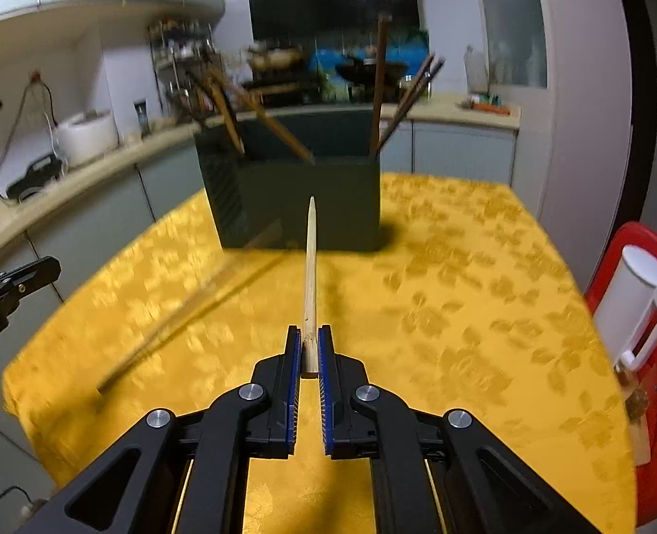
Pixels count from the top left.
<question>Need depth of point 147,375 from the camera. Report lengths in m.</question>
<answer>0.214 meters, roughly.</answer>
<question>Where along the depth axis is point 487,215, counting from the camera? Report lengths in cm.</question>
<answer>Its depth is about 41.7 centimeters.</answer>
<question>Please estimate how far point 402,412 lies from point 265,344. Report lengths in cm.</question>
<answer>Roughly 19.3 centimeters in a straight line.</answer>
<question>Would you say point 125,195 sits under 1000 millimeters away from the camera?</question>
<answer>yes</answer>
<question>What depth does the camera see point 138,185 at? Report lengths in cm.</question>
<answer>It's roughly 78.0 centimeters from the lens.</answer>
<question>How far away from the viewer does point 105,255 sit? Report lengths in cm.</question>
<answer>Around 68.9 centimeters.</answer>
